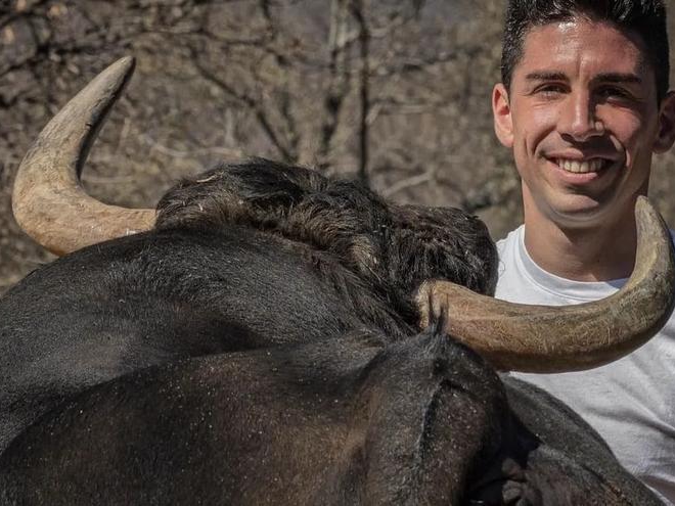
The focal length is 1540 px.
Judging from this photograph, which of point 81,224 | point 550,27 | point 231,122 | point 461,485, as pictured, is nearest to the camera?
point 461,485

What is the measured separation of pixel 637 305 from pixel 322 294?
2.23ft

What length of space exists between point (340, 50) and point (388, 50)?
1.54ft

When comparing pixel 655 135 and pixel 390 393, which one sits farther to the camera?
pixel 655 135

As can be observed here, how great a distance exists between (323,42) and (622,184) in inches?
334

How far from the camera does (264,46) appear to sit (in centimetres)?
982

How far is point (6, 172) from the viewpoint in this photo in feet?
27.7

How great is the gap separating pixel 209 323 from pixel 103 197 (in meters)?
6.36

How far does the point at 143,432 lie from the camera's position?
87.7 inches

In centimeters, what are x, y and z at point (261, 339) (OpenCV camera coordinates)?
(-14, 16, 277)

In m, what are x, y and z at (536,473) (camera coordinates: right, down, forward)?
(0.27, 0.30, 2.07)

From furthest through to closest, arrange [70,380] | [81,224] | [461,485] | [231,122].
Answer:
[231,122] → [81,224] → [70,380] → [461,485]

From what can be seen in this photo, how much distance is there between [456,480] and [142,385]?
1.84 feet

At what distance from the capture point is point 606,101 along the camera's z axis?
161 inches

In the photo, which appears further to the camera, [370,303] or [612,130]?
[612,130]

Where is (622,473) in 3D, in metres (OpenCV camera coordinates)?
(0.49, 0.38, 2.65)

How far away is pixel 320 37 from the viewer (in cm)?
1280

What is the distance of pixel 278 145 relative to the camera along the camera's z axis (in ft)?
36.3

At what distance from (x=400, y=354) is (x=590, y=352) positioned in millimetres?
502

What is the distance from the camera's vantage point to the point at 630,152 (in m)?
4.10

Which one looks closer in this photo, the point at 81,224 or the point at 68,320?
the point at 68,320

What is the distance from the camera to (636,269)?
2617 millimetres

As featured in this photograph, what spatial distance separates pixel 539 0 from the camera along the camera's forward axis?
4.22 m
